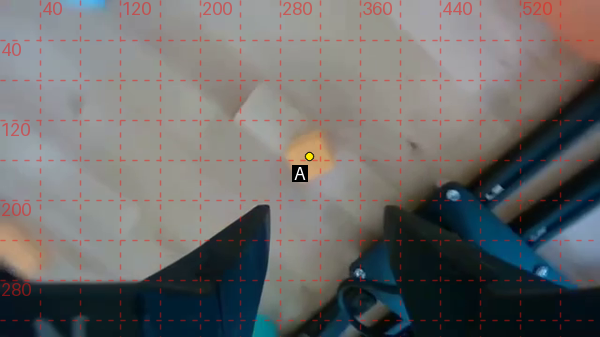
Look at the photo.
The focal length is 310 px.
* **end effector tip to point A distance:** 14 centimeters.
